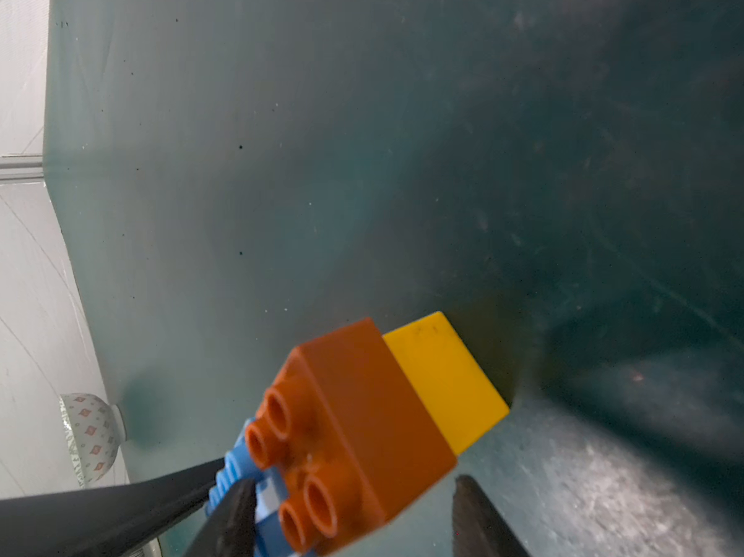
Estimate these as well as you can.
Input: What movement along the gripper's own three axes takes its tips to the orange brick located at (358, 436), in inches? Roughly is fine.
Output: right by 0; up by 1; back by 0
